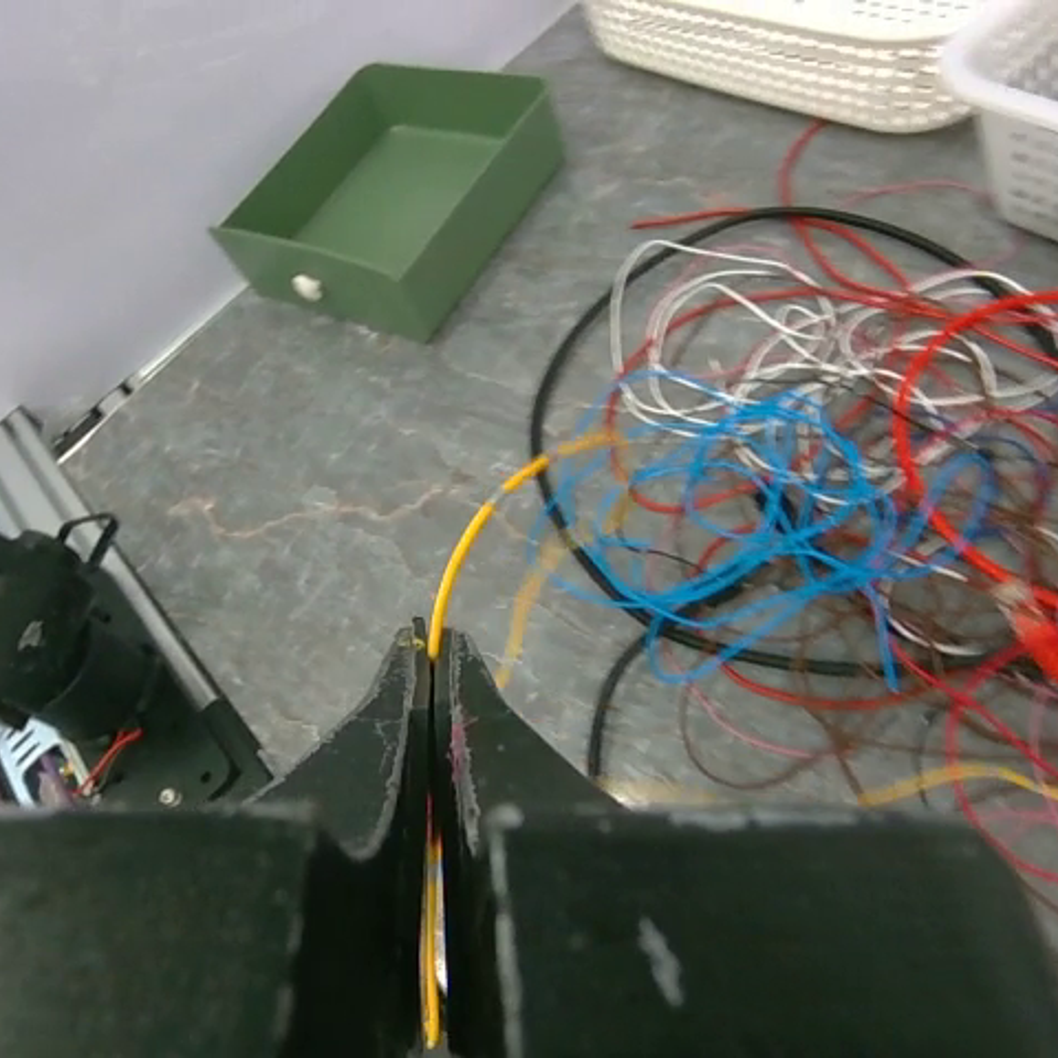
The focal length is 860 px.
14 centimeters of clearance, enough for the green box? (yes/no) No
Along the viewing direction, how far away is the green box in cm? 67.5
